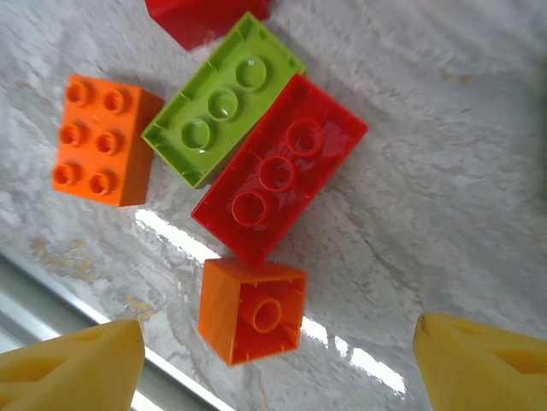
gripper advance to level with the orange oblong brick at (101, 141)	5.9cm
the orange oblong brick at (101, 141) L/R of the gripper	left
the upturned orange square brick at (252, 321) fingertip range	2.9cm
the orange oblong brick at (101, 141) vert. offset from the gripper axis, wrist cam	3.9cm up
